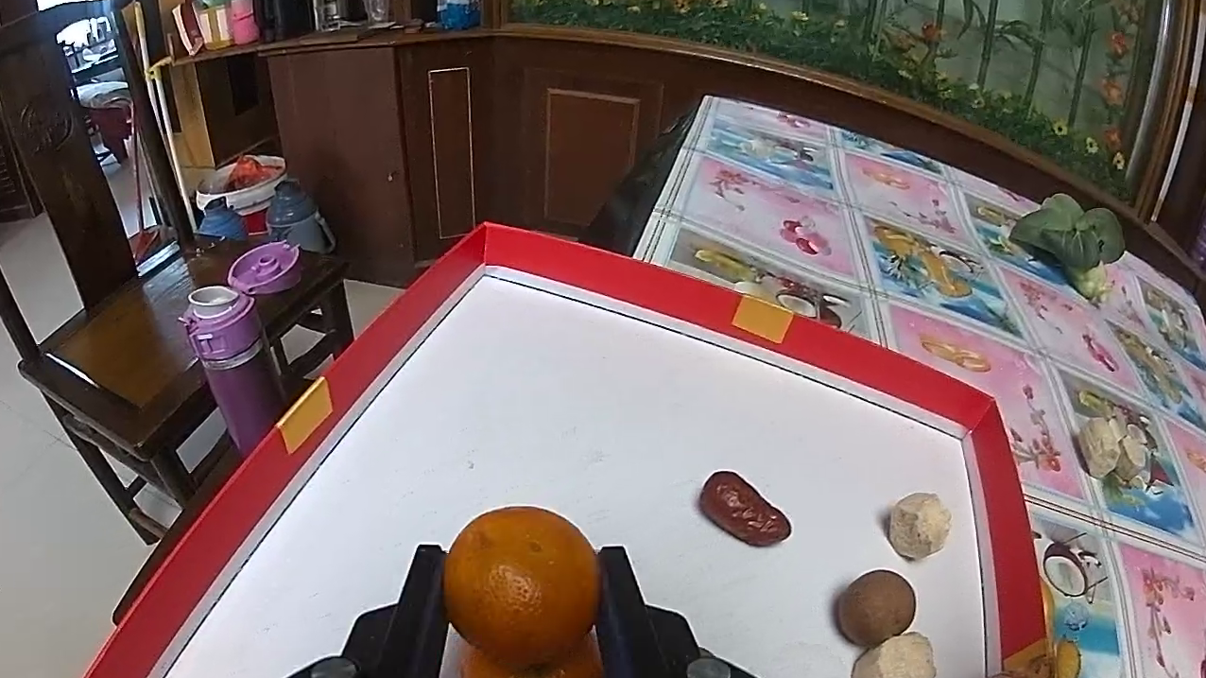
Suppose the lens faces north horizontally: is the beige chunk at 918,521 more to the west or east of the image centre? East.
Suppose a gust pushed the orange at 519,572 rightward in the camera's view. Would that bring it nearer to the beige chunk side to side? Yes.
Which direction, left or right from the camera's perspective, does the orange at 519,572 travel if someone pushes it directly toward the red date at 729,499? Right.
